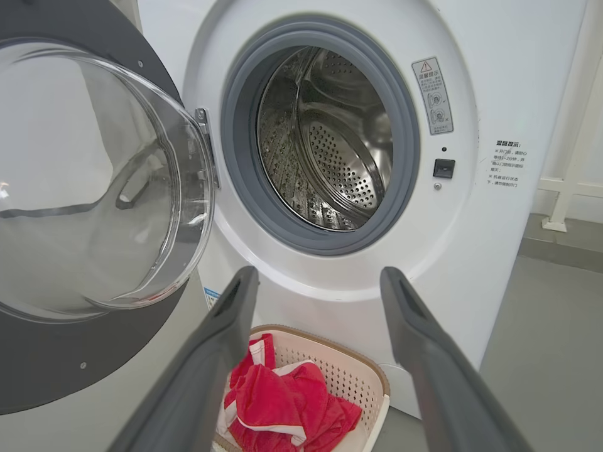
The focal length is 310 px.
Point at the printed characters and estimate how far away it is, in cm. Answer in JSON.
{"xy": [505, 164], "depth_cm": 31.9}
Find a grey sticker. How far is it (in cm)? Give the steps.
Position in the image: (431, 95)
Edges: (424, 59), (444, 133)
Span in the image = √((444 − 424)² + (133 − 59)²) = 77 px
True span ≈ 8.3 cm
Depth = focal length × true span ÷ span in the image = 310 × 8.3 ÷ 77 = 33.4 cm
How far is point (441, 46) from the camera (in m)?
0.318
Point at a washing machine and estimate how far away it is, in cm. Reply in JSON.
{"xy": [492, 75], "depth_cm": 29.4}
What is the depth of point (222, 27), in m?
0.448
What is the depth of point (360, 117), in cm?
75.7
